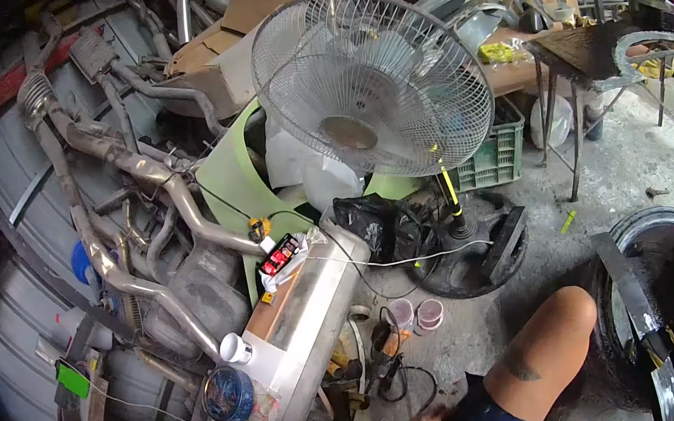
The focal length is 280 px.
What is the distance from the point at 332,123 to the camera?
0.492 m

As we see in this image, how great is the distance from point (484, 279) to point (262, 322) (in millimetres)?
758

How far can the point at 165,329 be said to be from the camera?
3.650ft

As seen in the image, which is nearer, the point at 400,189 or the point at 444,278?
the point at 444,278

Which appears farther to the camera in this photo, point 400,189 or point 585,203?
point 400,189

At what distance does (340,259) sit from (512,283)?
0.601 metres

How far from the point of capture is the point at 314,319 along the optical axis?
31.95 inches

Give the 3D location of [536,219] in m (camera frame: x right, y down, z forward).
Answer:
(0.762, 0.034, 0.852)

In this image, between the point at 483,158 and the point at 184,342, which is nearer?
the point at 483,158

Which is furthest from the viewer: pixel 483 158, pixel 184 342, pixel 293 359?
pixel 184 342

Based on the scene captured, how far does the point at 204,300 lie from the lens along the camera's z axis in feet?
3.319

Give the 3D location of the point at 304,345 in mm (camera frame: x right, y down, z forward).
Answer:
(-111, 406, 756)

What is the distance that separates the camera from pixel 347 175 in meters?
1.107

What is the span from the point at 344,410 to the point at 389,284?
524 mm

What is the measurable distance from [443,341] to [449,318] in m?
0.085

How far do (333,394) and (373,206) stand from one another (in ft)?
2.306

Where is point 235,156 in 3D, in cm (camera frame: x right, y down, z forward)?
(-39.8, -20.5, 100.0)

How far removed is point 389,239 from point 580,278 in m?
0.716

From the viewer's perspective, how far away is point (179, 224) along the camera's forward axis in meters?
1.565

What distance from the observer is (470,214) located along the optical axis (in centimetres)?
96.0

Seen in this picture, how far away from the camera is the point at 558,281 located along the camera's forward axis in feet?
2.172

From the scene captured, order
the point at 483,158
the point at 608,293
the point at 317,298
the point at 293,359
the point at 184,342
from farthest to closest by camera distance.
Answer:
the point at 184,342
the point at 483,158
the point at 317,298
the point at 293,359
the point at 608,293

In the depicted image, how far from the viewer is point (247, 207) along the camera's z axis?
3.222 ft
